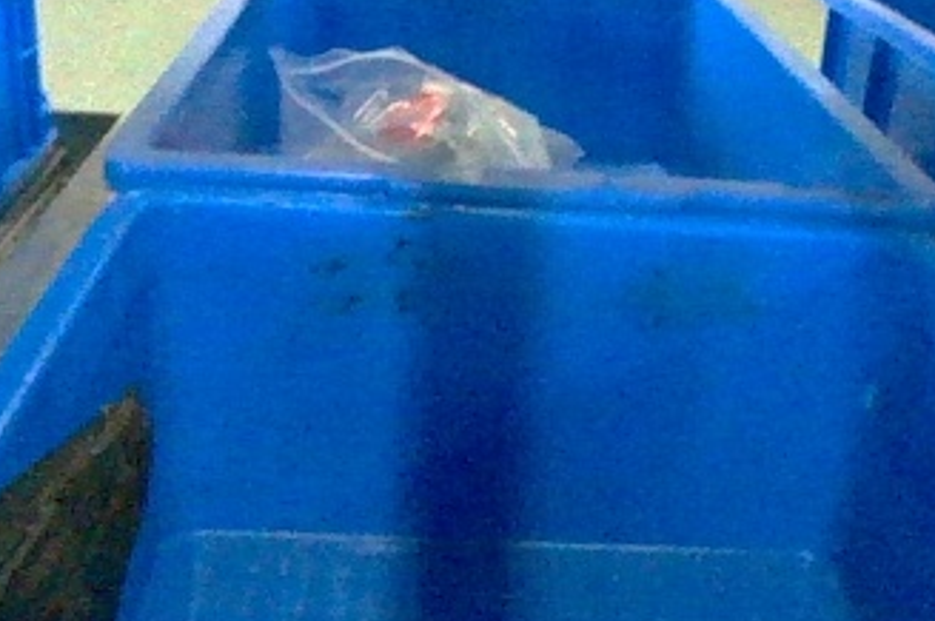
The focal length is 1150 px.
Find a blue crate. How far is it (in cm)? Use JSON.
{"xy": [642, 64], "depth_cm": 91.0}
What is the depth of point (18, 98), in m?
0.84
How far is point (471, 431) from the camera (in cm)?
47.4
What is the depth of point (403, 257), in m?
0.45
